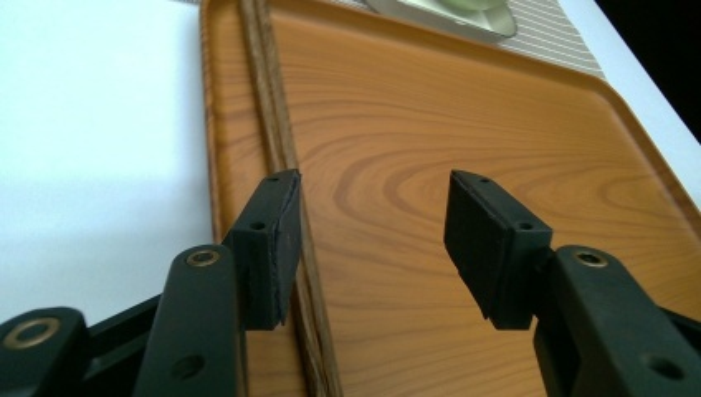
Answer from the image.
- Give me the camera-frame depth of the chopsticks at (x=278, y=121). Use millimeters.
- 158 millimeters.
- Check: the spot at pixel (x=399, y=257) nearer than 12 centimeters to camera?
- No.
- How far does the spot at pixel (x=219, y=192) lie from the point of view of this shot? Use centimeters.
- 12.7 centimeters.
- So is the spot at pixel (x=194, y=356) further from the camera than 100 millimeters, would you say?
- No.
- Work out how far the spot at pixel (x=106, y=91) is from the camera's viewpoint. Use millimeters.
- 137 millimeters.
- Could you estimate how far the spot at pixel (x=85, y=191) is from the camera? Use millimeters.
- 117 millimeters.
